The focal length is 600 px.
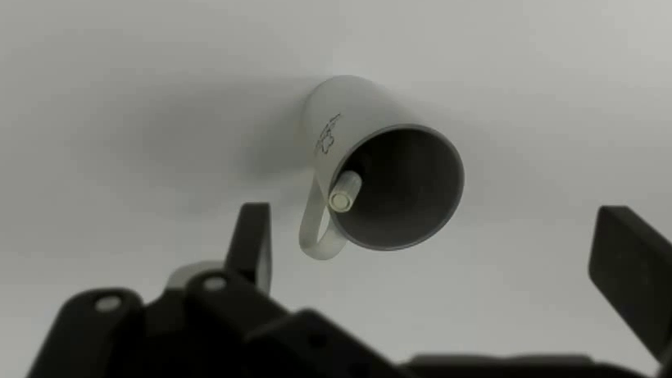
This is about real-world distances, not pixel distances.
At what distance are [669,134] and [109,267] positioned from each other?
0.498m

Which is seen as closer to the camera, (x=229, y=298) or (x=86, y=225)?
(x=229, y=298)

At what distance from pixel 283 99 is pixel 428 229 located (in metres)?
0.150

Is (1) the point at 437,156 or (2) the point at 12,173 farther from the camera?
(2) the point at 12,173

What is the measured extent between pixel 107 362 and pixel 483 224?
1.576 feet

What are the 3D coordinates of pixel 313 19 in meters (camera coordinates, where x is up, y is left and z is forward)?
(0.122, 0.016, 0.424)

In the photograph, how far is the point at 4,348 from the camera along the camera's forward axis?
48.7cm

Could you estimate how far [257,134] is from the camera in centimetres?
45.4

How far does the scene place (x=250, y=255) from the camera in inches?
5.08

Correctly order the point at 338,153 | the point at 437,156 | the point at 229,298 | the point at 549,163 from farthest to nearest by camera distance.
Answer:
the point at 549,163, the point at 437,156, the point at 338,153, the point at 229,298

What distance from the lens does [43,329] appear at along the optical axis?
1.599 ft

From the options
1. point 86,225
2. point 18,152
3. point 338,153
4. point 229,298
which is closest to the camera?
point 229,298

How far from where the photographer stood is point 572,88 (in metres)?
0.501

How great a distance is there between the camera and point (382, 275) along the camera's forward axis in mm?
544

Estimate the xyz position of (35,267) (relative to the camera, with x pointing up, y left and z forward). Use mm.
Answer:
(-60, 231, 461)

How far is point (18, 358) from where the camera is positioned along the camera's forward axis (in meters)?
0.495

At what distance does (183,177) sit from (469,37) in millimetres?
244

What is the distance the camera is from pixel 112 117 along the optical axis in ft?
1.385

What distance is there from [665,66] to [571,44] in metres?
0.097

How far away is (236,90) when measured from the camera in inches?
17.11

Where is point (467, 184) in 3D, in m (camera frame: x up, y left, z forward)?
(0.004, -0.113, 0.520)

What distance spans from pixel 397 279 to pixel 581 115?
0.701ft

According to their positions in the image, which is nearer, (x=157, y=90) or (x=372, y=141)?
(x=157, y=90)
